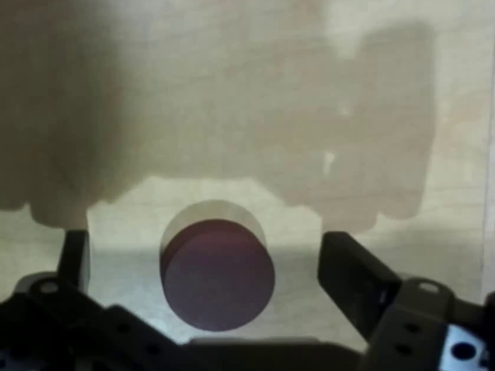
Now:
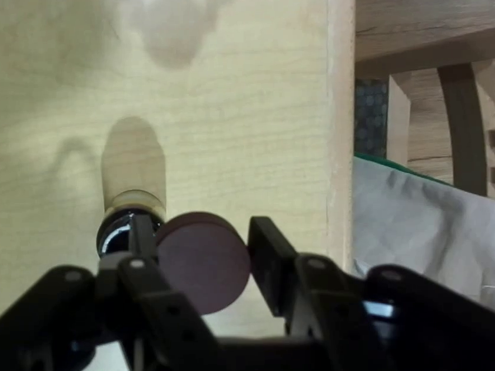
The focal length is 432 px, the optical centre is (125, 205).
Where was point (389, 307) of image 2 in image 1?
on the gripper
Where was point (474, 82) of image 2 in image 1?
out of view
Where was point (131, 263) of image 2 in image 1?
on the gripper
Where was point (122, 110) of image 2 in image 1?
hidden
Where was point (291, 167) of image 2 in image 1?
out of view
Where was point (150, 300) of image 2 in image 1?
on the gripper
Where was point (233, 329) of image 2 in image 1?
out of view
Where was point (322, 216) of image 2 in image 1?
out of view
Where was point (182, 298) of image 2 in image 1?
on the gripper
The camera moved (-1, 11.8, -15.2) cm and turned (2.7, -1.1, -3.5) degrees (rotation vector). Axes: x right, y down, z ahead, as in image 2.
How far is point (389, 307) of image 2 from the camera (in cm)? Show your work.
In image 1: it moves with the camera, so can't triangulate
Estimated depth ≈ 11.5 cm
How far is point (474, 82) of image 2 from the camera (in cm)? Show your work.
In image 1: out of view, so can't triangulate
Estimated depth ≈ 50.7 cm
